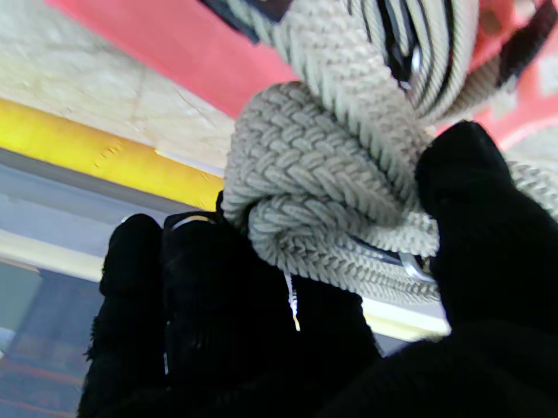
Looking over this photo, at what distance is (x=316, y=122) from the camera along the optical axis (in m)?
0.08

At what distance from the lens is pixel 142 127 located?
1.164ft

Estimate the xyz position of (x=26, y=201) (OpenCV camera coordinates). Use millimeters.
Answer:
(-272, -9, 328)

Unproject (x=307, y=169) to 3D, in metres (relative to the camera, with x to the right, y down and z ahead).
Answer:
(0.007, -0.010, 0.077)

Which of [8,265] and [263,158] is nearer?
[263,158]

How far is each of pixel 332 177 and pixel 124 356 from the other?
7.7cm

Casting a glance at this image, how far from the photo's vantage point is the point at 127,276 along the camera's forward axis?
0.331ft

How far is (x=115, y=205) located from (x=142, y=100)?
0.403 feet

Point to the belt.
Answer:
(324, 192)

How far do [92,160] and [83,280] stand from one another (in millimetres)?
140

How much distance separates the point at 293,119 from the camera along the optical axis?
8.0 cm

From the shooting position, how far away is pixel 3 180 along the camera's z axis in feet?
1.08

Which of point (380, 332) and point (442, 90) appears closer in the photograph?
point (442, 90)

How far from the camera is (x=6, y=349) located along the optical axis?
0.28 m

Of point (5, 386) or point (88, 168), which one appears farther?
point (88, 168)

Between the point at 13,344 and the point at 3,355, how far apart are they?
0.01 m

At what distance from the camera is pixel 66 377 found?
283 mm

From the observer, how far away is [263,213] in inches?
3.28
